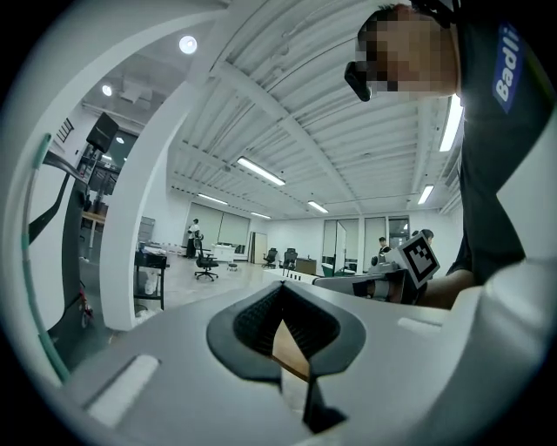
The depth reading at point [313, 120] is 1.59 metres.
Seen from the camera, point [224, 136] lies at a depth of 2.02 metres.
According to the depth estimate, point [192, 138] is 2.04 metres from the camera.
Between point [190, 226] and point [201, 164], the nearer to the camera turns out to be point [201, 164].
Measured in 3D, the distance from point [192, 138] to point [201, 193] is 2.66 metres.
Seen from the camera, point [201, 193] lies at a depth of 4.34 metres.
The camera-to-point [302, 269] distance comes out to 4.96 metres.
